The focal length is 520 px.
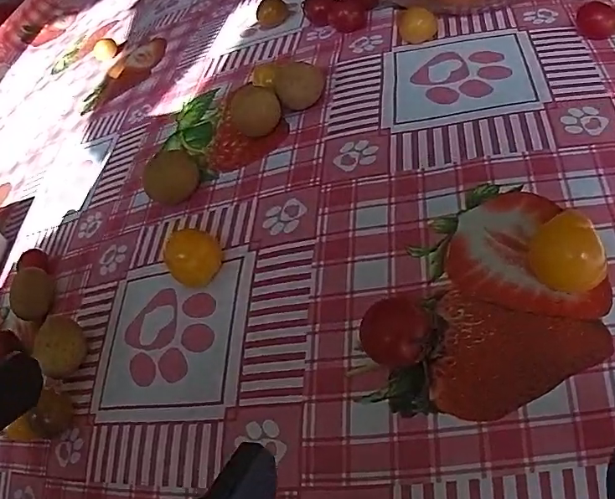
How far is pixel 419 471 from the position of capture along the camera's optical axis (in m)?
0.133

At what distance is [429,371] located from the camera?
149 millimetres

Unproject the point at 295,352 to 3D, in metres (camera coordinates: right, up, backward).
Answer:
(-0.005, -0.034, -0.172)

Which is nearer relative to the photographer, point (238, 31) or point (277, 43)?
point (277, 43)

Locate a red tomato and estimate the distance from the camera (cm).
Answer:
[392,330], 14.5 cm

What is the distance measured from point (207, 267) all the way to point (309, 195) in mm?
51

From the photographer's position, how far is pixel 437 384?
14.6 cm

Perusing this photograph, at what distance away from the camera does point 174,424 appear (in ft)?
0.576

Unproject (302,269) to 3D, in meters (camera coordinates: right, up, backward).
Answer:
(-0.002, -0.007, -0.191)

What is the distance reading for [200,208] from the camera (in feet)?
0.780

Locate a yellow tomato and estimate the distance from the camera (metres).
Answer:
[565,249], 0.134 metres

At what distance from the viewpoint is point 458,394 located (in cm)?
14.1

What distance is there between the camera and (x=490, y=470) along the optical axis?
0.408 feet

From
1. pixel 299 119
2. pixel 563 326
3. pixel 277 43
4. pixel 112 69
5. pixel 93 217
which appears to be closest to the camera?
pixel 563 326

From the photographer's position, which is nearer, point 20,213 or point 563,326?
point 563,326

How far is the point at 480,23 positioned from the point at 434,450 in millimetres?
221

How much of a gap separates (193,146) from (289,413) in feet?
0.541

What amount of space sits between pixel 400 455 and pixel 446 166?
0.112m

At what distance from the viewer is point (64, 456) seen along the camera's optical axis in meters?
0.190
